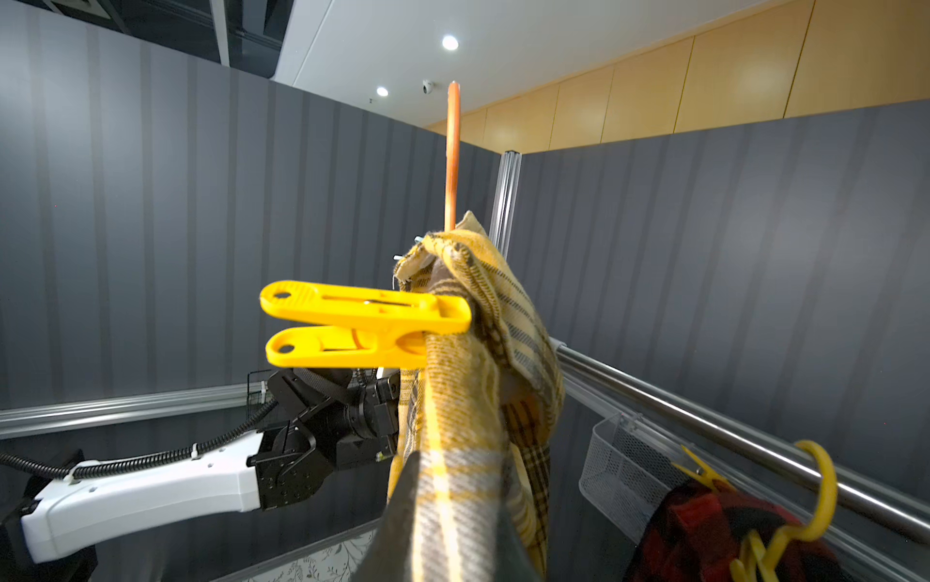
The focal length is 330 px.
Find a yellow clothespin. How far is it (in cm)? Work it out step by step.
Location: (373, 322)
Edge pixels: (364, 367), (365, 288)
Apparent size = √((365 - 364)² + (367 - 288)²) = 79 px
Actual size ≈ 2.1 cm
Distance = focal length × actual size / apparent size = 330 × 2.1 / 79 = 8.8 cm
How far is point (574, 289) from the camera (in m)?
0.723
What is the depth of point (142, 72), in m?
0.509
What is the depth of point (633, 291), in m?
0.612
